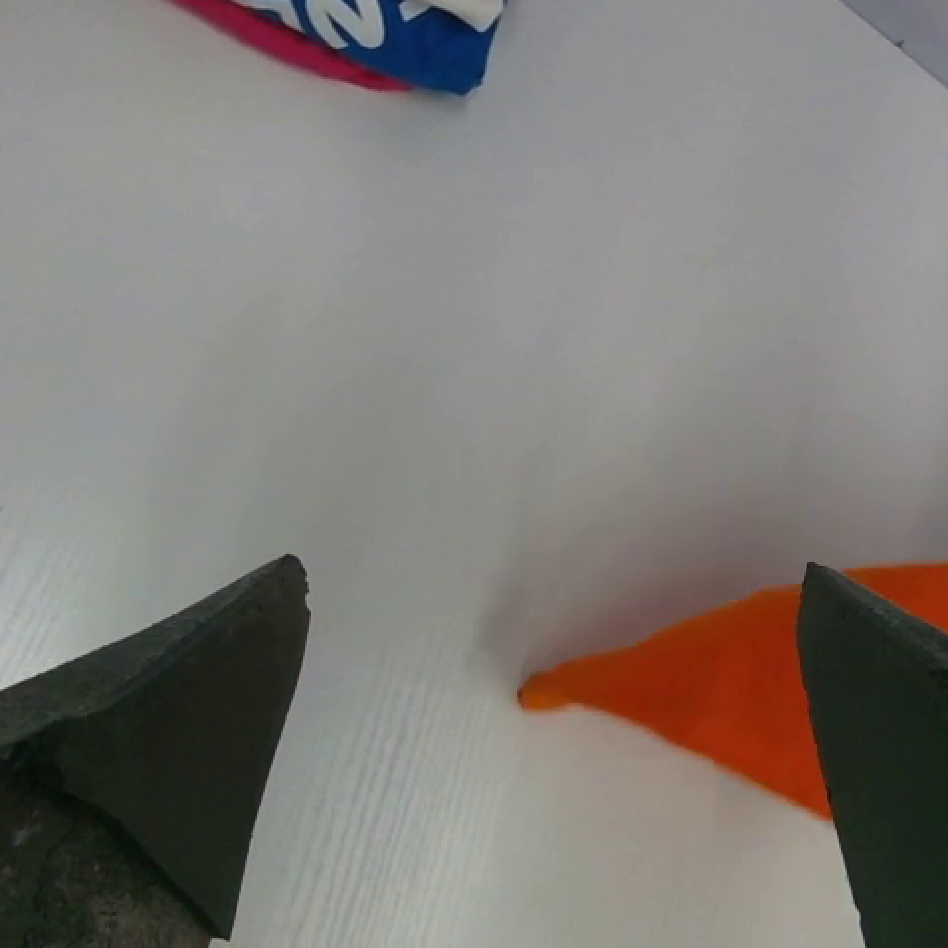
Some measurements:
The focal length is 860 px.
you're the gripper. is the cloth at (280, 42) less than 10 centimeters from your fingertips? no
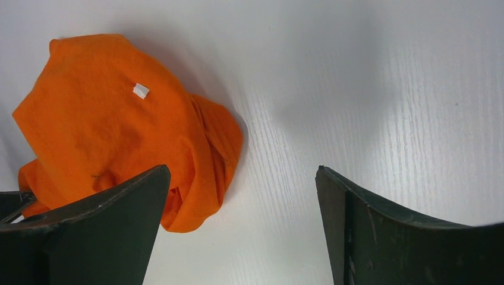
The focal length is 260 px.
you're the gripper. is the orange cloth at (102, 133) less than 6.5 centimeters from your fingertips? no
